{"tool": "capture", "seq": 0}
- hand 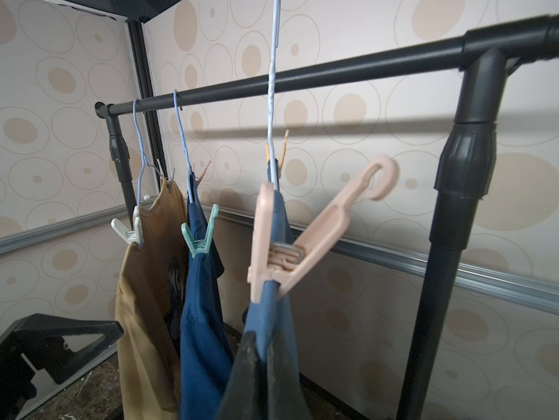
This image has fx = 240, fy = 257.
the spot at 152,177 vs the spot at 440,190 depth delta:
0.62 metres
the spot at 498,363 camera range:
0.42 metres
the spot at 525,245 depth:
0.36 metres
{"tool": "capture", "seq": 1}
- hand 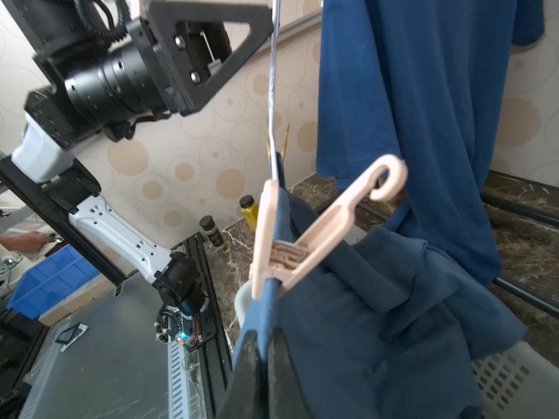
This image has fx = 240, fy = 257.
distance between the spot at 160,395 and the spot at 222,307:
0.19 metres
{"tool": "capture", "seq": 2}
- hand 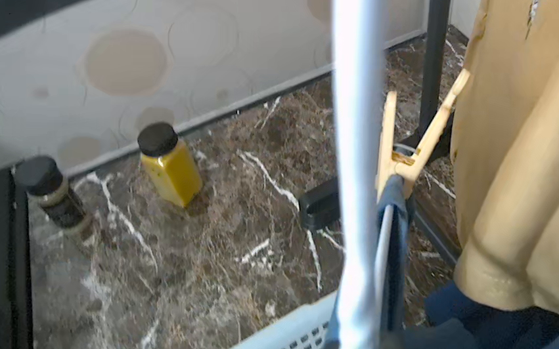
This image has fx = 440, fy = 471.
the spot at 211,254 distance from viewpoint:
0.57 metres
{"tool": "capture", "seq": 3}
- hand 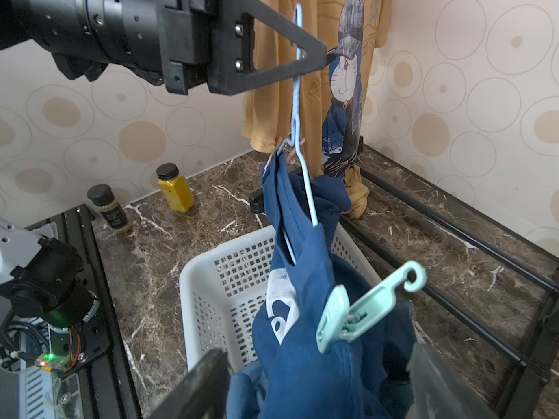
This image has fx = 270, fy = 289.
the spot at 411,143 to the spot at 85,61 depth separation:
0.47 metres
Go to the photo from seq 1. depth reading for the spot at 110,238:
0.43 metres
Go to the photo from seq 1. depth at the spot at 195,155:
0.73 metres
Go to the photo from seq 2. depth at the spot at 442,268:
0.50 metres
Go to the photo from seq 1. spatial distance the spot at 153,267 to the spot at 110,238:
0.10 metres
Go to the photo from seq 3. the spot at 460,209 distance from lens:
0.59 metres
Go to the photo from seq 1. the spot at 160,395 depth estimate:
0.44 metres
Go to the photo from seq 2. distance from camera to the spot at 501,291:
0.20 metres
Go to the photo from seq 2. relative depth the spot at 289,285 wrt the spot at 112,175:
-0.14 metres
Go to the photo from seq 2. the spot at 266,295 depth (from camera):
0.53 metres
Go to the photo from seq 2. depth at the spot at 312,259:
0.54 metres
